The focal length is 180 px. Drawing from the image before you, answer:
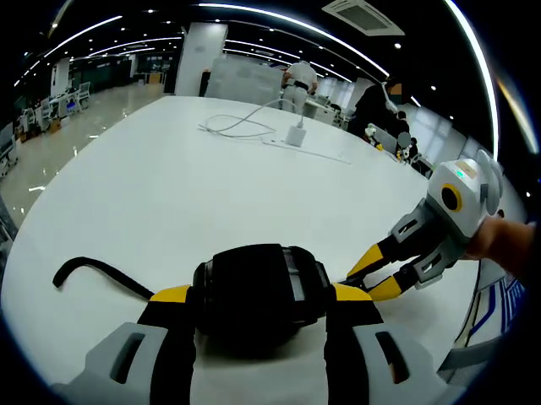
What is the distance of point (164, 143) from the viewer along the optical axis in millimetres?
313

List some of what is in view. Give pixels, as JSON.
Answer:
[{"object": "black strap", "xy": [104, 267]}]

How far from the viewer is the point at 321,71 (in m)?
4.929

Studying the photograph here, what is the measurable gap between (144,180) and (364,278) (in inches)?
13.26

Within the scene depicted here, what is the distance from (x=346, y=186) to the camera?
37.6 centimetres

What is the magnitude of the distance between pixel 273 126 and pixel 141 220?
20.91 inches

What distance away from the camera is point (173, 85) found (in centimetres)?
344.0

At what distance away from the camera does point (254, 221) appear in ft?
0.727

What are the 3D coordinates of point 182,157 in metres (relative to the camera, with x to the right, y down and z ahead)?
(-0.152, -0.087, 0.289)

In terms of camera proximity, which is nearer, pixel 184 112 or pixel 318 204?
pixel 318 204

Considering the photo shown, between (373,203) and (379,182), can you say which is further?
(379,182)

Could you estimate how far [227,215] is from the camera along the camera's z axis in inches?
8.52

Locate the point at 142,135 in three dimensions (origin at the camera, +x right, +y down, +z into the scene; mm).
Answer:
(-292, -166, 324)

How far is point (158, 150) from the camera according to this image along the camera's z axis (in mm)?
289

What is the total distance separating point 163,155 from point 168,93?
5.031m

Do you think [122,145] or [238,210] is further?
[122,145]

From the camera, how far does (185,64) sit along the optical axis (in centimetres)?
298.4
